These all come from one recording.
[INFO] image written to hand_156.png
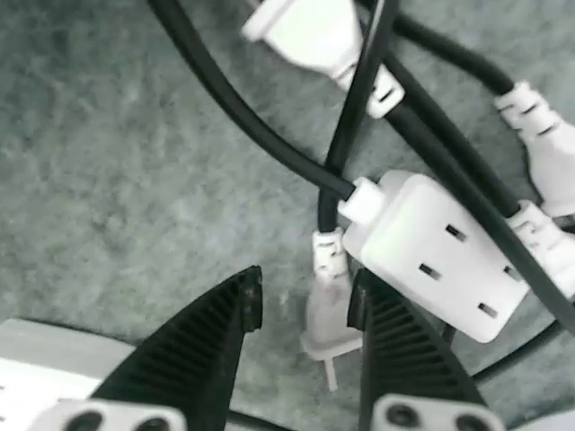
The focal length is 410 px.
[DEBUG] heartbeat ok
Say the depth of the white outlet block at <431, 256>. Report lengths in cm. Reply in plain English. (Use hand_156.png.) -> Maybe 13.2 cm.
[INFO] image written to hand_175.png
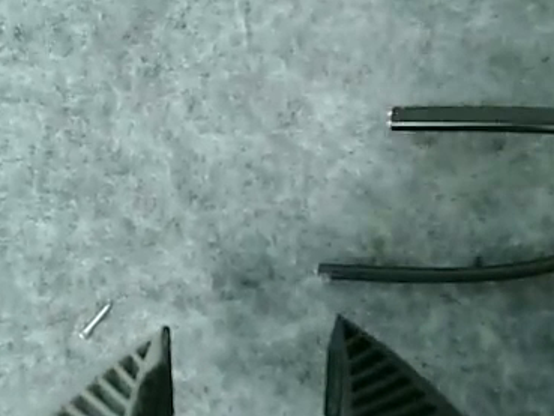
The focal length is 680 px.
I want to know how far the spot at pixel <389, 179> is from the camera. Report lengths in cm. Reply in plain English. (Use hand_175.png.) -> 12.8 cm.
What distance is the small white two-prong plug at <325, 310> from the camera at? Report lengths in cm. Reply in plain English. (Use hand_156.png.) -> I'd estimate 14.6 cm.
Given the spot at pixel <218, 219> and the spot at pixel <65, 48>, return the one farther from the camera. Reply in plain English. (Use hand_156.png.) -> The spot at pixel <218, 219> lies farther out.
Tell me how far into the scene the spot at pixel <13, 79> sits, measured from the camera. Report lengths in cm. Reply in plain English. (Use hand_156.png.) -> 10.6 cm from the camera.
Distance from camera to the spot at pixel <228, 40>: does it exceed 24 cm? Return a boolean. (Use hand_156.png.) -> False
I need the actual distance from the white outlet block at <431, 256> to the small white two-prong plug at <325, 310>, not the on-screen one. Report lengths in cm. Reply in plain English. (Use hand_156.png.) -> Estimated: 4.1 cm.
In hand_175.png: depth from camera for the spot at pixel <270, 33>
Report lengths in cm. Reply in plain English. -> The depth is 13.0 cm.
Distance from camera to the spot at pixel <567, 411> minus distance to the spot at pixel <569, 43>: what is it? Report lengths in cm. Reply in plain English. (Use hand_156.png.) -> It's 3.9 cm farther away.
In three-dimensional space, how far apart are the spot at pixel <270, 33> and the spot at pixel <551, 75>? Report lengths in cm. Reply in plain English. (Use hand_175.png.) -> Estimated: 5.2 cm.
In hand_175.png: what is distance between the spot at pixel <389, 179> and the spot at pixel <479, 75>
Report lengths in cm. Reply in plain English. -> I get 2.5 cm.
